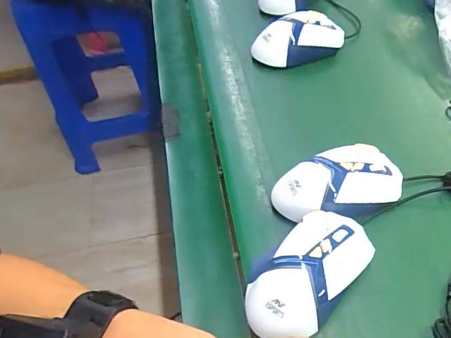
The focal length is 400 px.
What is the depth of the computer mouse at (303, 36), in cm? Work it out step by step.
Edges: (251, 55), (342, 28)
Real span ~ 12.4 cm
Span in pixels = sqrt((342 - 251)**2 + (55 - 28)**2) = 95 px
Depth = focal length * real span / span in pixels = 400 * 12.4 / 95 = 52.2 cm
